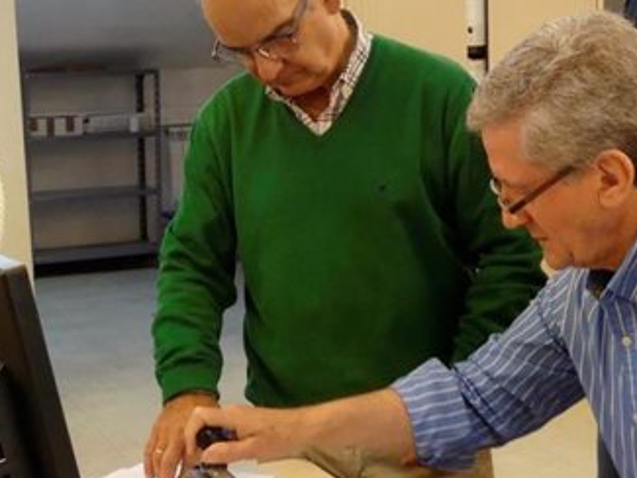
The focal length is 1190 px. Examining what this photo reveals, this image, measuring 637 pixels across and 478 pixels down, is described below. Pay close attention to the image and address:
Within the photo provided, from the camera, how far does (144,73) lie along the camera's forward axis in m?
7.64

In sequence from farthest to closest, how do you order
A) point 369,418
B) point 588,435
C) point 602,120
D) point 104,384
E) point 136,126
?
point 136,126 → point 104,384 → point 588,435 → point 369,418 → point 602,120

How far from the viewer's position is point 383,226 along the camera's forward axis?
5.27 feet

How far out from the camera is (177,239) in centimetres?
173

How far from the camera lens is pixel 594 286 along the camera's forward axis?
4.19 feet

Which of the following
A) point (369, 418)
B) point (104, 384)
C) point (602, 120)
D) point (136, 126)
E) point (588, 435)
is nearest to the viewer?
point (602, 120)

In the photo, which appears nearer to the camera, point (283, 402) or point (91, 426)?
point (283, 402)

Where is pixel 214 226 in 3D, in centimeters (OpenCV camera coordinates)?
(-15, -2, 171)

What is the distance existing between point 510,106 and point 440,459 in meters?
0.53

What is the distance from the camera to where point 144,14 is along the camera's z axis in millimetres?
6768

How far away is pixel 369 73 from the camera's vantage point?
1630mm

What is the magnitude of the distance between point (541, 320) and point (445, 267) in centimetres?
23

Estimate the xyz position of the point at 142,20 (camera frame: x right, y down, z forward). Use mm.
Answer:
(-1021, -1266, 6843)

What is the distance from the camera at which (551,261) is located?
125 centimetres

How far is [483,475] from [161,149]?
6286 millimetres

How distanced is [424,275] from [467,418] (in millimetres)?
234

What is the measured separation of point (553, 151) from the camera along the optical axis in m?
1.13

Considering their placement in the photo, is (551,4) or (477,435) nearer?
(477,435)

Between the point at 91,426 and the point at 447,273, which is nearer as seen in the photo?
the point at 447,273

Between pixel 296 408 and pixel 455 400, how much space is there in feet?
0.74

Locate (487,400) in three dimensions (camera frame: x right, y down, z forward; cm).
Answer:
(21, 20, 146)

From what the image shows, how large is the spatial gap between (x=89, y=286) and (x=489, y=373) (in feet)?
19.0

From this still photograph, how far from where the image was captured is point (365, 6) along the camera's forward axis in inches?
181
